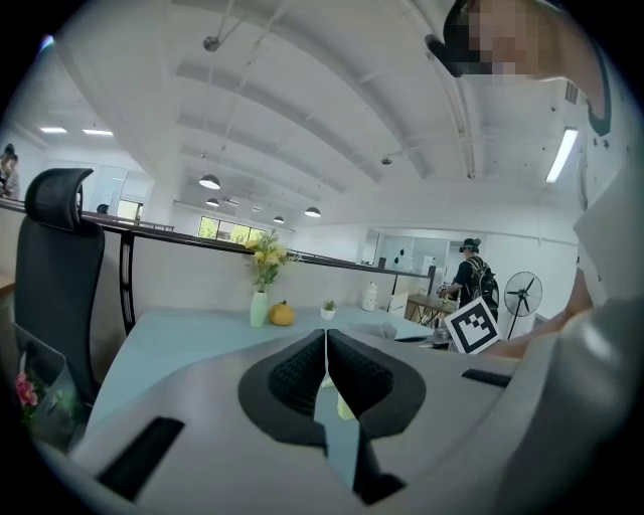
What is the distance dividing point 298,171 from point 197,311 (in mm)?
4759

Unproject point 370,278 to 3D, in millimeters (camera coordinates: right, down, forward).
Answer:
(362, 177, 1112)

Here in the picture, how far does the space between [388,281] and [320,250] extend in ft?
14.411

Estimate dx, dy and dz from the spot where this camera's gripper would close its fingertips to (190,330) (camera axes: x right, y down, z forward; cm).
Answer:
(-39.1, 16.6, 21.9)

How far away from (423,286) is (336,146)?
11.387 ft

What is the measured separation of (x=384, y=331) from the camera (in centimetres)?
24.1

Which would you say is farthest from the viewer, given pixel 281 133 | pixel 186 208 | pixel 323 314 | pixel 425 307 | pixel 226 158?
pixel 186 208

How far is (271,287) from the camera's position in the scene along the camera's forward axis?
0.629m

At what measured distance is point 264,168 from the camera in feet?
13.746

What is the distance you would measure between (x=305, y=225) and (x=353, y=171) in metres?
2.718

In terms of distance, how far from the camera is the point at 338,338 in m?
0.089

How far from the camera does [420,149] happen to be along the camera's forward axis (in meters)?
2.483

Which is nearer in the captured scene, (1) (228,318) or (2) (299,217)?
(1) (228,318)

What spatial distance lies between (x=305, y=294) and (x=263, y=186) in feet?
17.989

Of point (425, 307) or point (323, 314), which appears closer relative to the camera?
point (323, 314)

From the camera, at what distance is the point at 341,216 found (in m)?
5.236

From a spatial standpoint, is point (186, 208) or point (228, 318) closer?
point (228, 318)

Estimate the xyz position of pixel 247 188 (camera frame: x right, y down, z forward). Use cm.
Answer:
(-280.1, -245.0, 499.7)

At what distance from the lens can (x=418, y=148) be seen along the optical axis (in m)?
2.422

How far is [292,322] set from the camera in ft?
1.813

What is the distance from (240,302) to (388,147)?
3.869 meters

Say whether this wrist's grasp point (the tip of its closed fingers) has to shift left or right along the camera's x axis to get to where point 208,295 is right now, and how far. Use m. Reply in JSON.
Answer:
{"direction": "left", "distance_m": 0.428}

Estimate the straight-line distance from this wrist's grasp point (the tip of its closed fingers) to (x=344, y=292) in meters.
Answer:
0.856

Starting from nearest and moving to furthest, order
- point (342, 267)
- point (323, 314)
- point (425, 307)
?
point (323, 314), point (342, 267), point (425, 307)

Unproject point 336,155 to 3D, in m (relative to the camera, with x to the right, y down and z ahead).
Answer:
(0.352, -2.597, 3.531)

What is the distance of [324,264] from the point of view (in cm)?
80.8

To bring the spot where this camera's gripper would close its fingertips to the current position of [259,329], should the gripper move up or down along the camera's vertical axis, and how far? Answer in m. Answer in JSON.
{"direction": "down", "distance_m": 0.198}
